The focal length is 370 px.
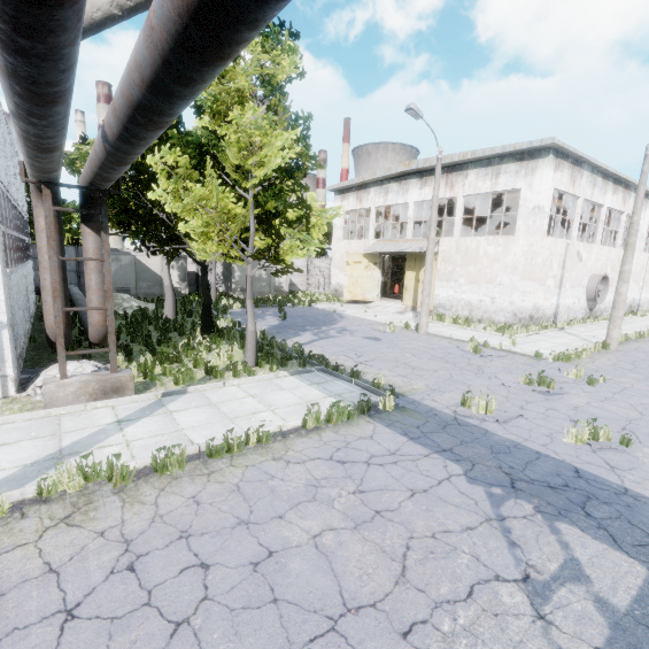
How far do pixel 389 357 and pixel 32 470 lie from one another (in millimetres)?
10815

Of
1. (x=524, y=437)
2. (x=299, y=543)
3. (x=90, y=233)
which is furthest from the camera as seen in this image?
(x=90, y=233)

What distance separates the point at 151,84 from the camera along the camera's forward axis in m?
3.14

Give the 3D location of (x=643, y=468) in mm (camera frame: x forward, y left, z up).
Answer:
(6722, -5893, -2659)

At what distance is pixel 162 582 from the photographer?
3.91 metres

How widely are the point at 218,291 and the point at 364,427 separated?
28482 mm

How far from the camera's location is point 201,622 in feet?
11.5

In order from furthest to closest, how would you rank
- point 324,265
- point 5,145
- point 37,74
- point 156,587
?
point 324,265, point 5,145, point 156,587, point 37,74

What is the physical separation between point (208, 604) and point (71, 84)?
16.9 feet

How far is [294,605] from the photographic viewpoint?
12.2 feet

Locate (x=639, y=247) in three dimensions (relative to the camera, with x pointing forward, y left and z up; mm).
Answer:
(30546, -26095, 6333)

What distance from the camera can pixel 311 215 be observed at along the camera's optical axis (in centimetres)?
1047

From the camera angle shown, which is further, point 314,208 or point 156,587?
point 314,208

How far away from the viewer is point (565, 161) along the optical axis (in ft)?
67.7

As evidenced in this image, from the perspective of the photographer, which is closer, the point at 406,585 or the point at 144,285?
the point at 406,585

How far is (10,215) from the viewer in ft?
40.0

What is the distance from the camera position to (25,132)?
4.53 m

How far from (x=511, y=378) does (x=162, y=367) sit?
1079cm

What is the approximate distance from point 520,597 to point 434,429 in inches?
162

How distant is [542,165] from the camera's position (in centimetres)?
1981

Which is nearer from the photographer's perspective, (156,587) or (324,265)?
(156,587)

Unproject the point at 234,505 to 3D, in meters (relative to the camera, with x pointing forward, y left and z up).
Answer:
(5.19, 1.28, -2.59)

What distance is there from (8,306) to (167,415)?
5016 millimetres
